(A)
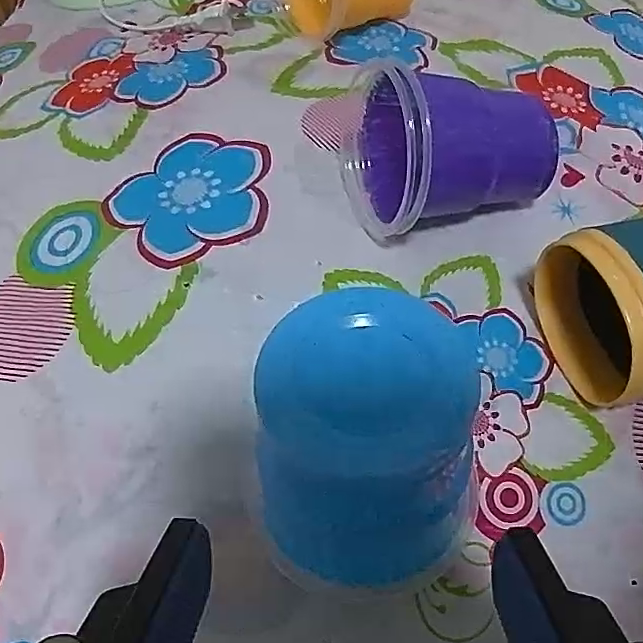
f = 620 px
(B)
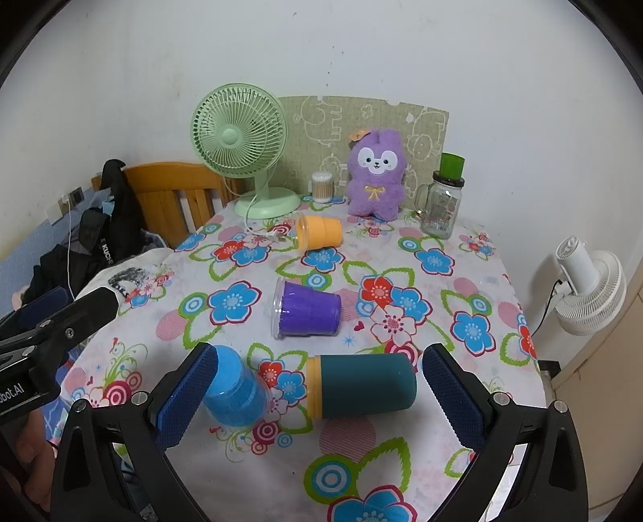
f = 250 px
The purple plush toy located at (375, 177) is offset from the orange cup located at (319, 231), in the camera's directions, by 0.127 m right, 0.144 m up and 0.085 m forward.
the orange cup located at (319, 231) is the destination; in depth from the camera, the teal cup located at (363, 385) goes farther
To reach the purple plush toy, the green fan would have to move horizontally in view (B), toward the right.
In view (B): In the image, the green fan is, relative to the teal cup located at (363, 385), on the left.
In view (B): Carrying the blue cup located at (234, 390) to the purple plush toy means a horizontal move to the right in the frame.
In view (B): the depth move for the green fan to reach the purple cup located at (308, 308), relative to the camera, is closer
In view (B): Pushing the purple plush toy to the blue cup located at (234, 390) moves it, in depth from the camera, closer
